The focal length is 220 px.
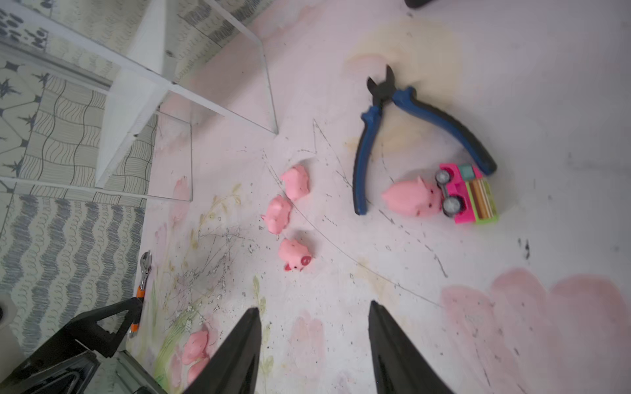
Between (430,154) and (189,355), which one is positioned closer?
(430,154)

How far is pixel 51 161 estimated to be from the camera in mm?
580

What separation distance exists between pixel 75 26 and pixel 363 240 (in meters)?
0.788

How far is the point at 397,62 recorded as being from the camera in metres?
0.247

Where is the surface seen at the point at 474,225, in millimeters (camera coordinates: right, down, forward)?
(135, 25, 183)

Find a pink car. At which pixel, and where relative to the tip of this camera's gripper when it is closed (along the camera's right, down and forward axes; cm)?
(468, 194), offset (11.7, -5.0, 7.1)

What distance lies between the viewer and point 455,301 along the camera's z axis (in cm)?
18.3

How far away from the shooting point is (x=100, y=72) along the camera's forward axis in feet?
2.139

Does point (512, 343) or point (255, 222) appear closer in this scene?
point (512, 343)

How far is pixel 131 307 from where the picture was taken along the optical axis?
288mm

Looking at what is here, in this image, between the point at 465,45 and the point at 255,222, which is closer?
the point at 465,45

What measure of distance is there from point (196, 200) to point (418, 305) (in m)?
0.466

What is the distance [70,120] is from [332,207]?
817 mm

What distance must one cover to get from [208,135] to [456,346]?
53.7 cm

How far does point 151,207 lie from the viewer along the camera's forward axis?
65.7 centimetres

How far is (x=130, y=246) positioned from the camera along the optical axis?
68.6 centimetres

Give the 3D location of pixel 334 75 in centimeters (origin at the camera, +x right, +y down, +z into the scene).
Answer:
(3.0, -15.0, 30.2)

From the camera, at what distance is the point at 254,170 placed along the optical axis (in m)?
0.378
